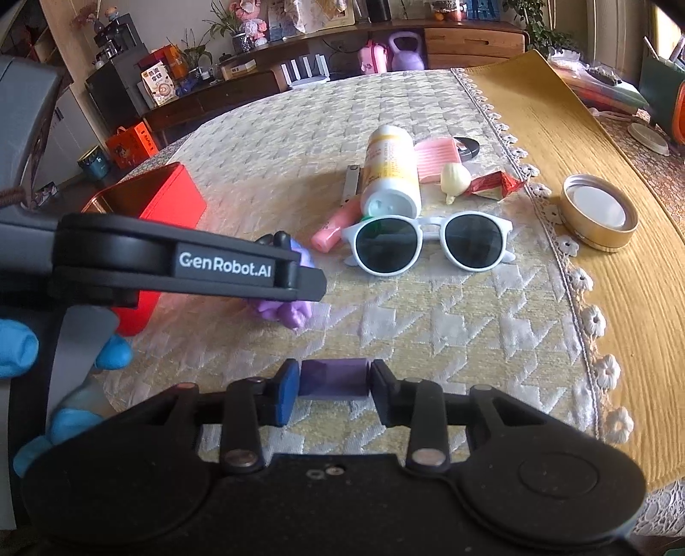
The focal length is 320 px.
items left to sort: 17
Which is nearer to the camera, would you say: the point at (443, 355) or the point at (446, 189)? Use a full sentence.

In the comparison between the point at (443, 355) and the point at (446, 189), the closer to the camera is the point at (443, 355).

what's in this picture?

it's a close view from a gripper over a cloth-covered table scattered with small things like sunglasses, a bottle and a red container, with a cluttered room behind.

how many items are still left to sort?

17 items

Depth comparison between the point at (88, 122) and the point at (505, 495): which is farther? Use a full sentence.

Between the point at (88, 122) and the point at (505, 495), the greater distance from the camera belongs to the point at (88, 122).

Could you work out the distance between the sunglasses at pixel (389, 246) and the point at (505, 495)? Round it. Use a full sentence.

As the crow flies, the sunglasses at pixel (389, 246) to the point at (505, 495) is 7 inches.

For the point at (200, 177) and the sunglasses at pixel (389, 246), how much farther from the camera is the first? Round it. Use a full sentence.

The point at (200, 177) is more remote from the camera than the sunglasses at pixel (389, 246) by 7 inches.

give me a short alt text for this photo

a black gripper holds a small purple block over a table with white sunglasses, a white bottle and other small items.

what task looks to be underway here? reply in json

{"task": "picking up or moving a small purple block on a cluttered table"}

